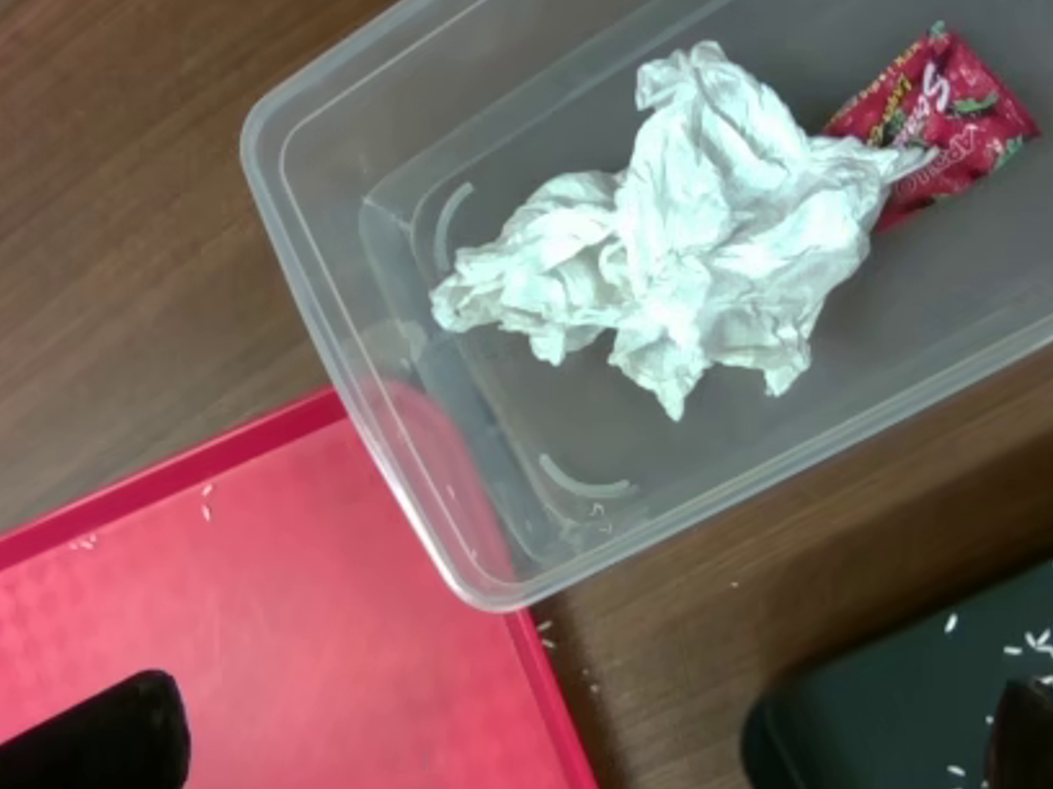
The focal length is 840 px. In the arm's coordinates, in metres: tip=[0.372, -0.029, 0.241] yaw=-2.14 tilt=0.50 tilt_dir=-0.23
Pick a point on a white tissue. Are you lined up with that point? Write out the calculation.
White tissue: pixel (687, 251)
Spot straight below the gripper: (696, 521)
Offset right in the picture ~ -0.002 m
Offset up in the picture ~ 0.101 m
Picture right, in the arm's axes = (cos(yaw), sin(yaw)) = (cos(-2.14), sin(-2.14)) = (-0.539, -0.842)
Picture up, in the arm's axes = (-sin(yaw), cos(yaw)) = (0.842, -0.539)
Move = offset right * picture right + offset up * picture up = -0.002 * (-0.539, -0.842) + 0.101 * (0.842, -0.539) = (0.086, -0.053) m
Target = tip + move = (0.372, -0.029) + (0.086, -0.053) = (0.458, -0.082) m
Distance to move = sqrt(0.086**2 + (-0.053)**2) = 0.101 m
Lined up (within 0.02 m)? 0.101 >= 0.02, so no
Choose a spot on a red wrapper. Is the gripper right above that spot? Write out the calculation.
Red wrapper: pixel (935, 104)
Spot straight below the gripper: (696, 521)
Offset right in the picture ~ 0.088 m
Offset up in the picture ~ 0.157 m
Picture right, in the arm's axes = (cos(yaw), sin(yaw)) = (cos(-2.14), sin(-2.14)) = (-0.539, -0.842)
Picture up, in the arm's axes = (-sin(yaw), cos(yaw)) = (0.842, -0.539)
Move = offset right * picture right + offset up * picture up = 0.088 * (-0.539, -0.842) + 0.157 * (0.842, -0.539) = (0.085, -0.159) m
Target = tip + move = (0.372, -0.029) + (0.085, -0.159) = (0.457, -0.188) m
Distance to move = sqrt(0.085**2 + (-0.159)**2) = 0.180 m
Lined up (within 0.02 m)? 0.180 >= 0.02, so no
